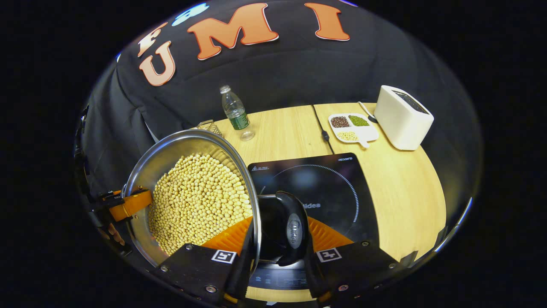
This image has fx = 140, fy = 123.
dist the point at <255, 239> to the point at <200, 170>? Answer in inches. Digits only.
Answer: 6.1
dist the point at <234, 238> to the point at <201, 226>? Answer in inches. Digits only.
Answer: 4.2
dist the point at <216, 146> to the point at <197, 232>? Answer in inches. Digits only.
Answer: 5.8
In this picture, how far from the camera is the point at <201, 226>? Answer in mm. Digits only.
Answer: 154
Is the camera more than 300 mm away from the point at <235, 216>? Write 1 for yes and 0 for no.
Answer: 0
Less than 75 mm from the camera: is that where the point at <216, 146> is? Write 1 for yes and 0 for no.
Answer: 0
